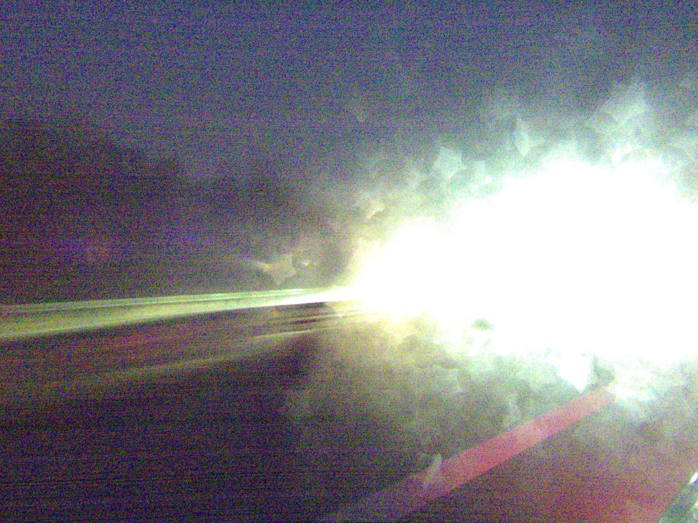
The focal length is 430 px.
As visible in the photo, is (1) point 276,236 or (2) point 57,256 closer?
(2) point 57,256

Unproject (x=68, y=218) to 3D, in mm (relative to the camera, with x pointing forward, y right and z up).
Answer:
(23659, -15010, 2232)

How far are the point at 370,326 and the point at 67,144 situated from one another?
67.0 feet

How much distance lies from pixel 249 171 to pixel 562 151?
31754 mm

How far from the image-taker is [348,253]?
41945mm

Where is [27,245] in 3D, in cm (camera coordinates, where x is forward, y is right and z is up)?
(2116, -1535, 74)

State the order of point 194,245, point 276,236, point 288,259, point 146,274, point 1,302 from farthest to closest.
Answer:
point 288,259 → point 276,236 → point 194,245 → point 146,274 → point 1,302

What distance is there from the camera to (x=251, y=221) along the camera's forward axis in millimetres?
32275

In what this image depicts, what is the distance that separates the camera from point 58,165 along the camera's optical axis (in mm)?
23127

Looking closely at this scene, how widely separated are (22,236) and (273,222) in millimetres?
19566

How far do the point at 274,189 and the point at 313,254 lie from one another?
809cm

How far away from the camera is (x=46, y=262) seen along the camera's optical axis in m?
25.1

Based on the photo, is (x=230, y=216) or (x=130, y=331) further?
(x=230, y=216)

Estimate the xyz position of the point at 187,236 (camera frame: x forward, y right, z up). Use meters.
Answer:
(27.96, -10.28, 1.57)

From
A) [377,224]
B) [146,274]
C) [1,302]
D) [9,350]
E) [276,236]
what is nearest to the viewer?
[9,350]

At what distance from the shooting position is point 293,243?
34633 millimetres

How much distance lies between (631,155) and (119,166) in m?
27.1

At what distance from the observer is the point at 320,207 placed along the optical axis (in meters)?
40.2

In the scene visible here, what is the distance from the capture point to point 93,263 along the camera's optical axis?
81.6ft

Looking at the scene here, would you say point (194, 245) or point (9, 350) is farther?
point (194, 245)

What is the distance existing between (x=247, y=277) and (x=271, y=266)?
236cm

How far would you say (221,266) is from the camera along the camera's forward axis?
34.1 metres

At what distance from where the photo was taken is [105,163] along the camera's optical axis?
2475cm
